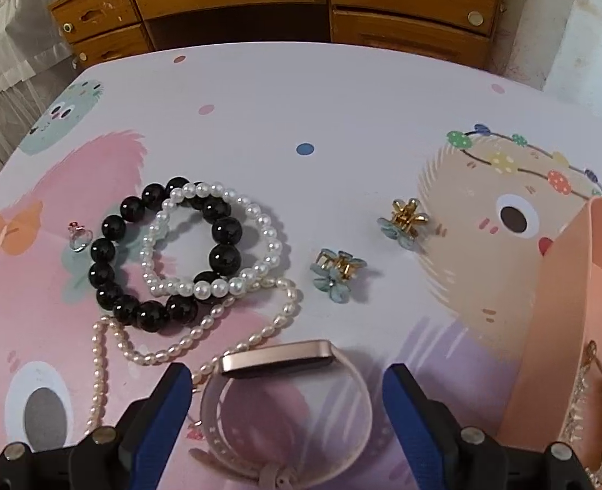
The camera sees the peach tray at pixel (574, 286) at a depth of 0.101 meters.
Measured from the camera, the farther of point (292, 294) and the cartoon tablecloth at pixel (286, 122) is the cartoon tablecloth at pixel (286, 122).
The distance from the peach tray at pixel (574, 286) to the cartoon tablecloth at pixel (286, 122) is 0.189 meters.
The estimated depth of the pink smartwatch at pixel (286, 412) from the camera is 0.126 meters.
